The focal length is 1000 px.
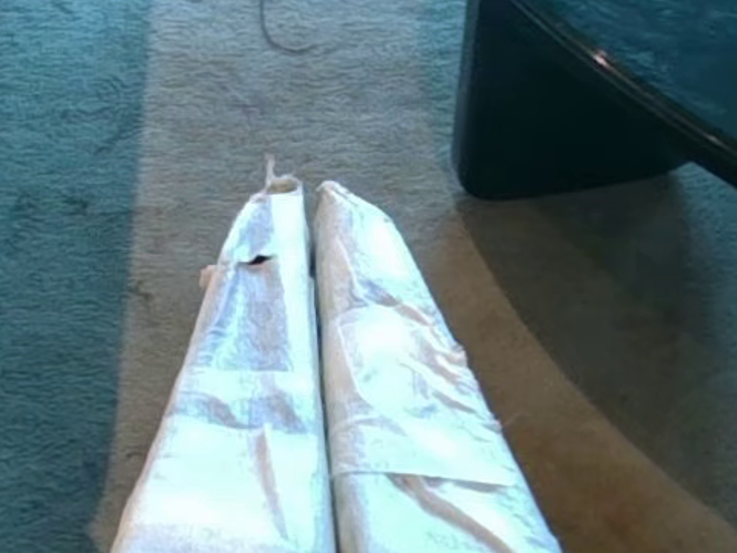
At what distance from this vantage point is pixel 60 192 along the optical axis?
88.9cm

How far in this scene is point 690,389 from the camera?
0.890 metres

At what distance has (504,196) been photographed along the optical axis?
0.942 metres

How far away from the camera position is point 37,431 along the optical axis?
0.770 metres

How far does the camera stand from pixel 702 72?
443mm

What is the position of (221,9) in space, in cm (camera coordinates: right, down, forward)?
(-15.7, -27.9, 102.7)

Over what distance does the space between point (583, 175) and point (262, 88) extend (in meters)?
0.314

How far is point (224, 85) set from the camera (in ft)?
3.206

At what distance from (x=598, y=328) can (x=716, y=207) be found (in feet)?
0.596

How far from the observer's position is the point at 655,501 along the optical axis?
0.825 metres

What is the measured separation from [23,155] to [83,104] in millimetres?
81

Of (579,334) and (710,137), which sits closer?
(710,137)

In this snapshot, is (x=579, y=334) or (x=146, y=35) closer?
(x=579, y=334)

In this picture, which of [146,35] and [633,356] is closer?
[633,356]

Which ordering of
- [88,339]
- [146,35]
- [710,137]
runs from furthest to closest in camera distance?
1. [146,35]
2. [88,339]
3. [710,137]

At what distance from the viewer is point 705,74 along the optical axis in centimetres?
44.2

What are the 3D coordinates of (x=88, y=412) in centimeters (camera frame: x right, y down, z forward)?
(-22.9, 11.2, 78.5)

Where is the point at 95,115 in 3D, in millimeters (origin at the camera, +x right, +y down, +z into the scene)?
(-267, -156, 939)

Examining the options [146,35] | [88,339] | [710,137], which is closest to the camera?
[710,137]

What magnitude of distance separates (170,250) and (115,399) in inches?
5.90

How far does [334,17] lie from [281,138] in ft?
0.559

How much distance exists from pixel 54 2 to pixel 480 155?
1.572ft

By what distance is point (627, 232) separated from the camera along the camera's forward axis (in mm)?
950
